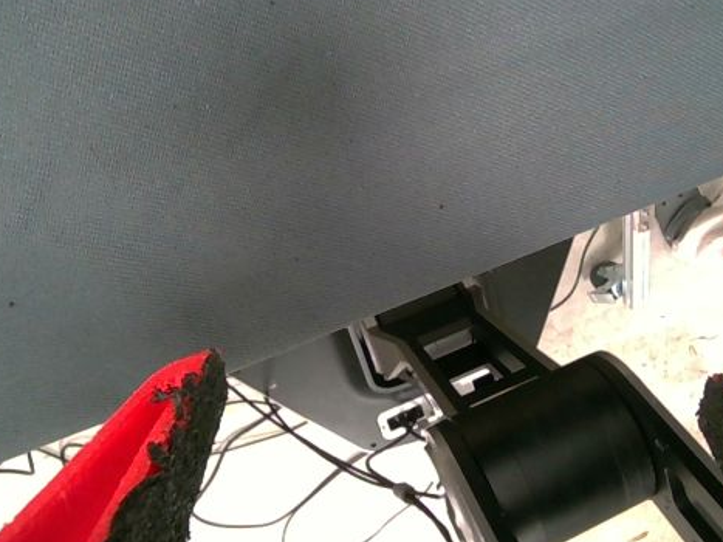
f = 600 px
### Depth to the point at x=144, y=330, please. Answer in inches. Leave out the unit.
6.4

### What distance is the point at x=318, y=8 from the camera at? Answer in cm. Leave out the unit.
13.5

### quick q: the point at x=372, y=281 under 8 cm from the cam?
no

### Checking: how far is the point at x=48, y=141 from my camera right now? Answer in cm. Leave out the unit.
13.6

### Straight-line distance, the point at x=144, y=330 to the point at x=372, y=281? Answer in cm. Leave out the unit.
6.1

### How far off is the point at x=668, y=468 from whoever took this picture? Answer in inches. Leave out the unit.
17.1

